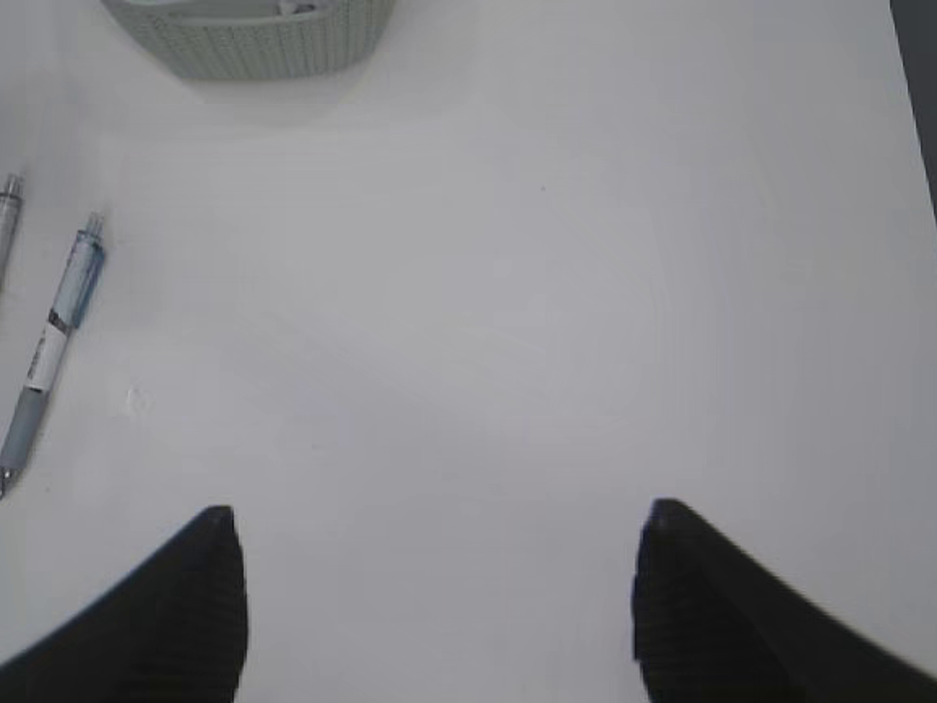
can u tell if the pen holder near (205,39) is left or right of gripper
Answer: left
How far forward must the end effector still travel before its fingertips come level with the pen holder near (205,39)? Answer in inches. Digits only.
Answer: 12.3
